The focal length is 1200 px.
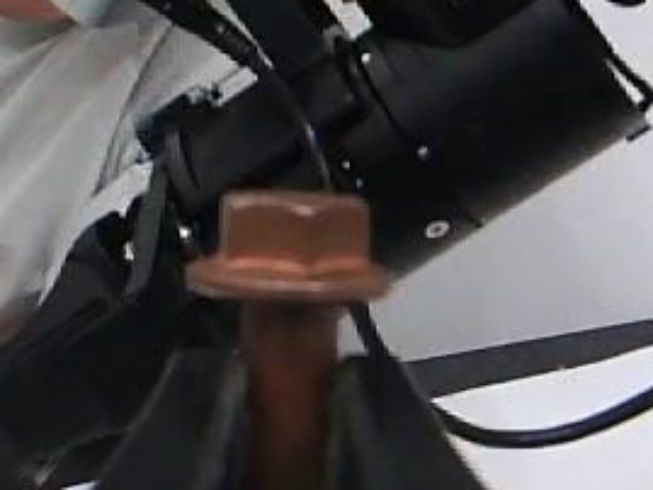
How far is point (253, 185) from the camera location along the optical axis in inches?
10.77

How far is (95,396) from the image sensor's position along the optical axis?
0.975 feet

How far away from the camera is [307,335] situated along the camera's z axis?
0.368 feet

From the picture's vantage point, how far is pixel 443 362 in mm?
850

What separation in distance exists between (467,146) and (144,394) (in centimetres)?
9.9

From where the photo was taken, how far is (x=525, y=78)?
0.853 feet

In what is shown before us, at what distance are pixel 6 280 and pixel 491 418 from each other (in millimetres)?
326

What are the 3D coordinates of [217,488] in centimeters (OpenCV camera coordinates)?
(-0.8, 1.8, 9.3)

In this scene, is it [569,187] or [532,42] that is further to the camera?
[569,187]

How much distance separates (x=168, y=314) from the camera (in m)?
0.284

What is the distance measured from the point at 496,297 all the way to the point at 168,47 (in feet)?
1.856

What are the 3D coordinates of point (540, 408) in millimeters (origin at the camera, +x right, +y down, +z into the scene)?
(142, 108, 824)

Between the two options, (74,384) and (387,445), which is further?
(74,384)

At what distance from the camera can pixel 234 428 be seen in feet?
0.335

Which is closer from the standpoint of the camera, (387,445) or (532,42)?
(387,445)

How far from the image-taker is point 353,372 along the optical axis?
11.1cm

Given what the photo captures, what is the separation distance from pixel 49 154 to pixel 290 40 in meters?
0.391

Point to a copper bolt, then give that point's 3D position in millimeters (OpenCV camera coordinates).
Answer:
[287, 483], at (-4, 22, 113)
